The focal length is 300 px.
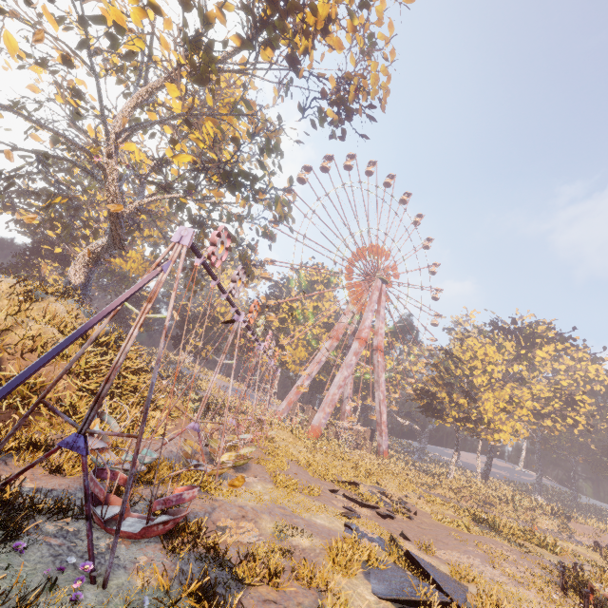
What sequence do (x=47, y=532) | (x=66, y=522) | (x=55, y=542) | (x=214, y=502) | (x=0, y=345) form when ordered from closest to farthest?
(x=55, y=542)
(x=47, y=532)
(x=66, y=522)
(x=214, y=502)
(x=0, y=345)

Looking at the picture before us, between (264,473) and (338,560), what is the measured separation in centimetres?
745

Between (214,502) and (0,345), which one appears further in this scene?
(0,345)

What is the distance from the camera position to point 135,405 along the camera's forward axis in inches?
588

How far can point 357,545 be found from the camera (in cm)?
938

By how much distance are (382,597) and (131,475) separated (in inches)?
255

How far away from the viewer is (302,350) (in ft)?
166

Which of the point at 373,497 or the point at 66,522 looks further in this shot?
the point at 373,497

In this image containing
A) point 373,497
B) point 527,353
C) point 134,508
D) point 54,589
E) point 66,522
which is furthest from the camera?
point 527,353

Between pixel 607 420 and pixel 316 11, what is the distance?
81939 mm

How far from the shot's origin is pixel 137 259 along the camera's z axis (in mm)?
44469

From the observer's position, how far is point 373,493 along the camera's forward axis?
1844 centimetres

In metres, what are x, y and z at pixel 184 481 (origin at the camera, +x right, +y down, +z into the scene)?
(-3.95, 5.87, 10.07)

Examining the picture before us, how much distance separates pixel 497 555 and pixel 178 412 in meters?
19.1

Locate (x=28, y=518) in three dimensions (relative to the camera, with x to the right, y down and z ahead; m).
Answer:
(-5.44, 4.22, 5.99)

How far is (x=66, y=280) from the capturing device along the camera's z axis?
22547 millimetres

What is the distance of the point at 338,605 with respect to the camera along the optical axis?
5602 mm

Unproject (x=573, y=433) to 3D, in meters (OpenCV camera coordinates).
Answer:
(58.31, 28.07, 65.81)

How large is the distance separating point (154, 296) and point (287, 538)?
7744mm

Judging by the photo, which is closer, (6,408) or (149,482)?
(149,482)

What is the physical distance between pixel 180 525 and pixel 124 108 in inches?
835

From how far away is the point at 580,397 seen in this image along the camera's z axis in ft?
150

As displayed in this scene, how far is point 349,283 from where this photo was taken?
50594mm
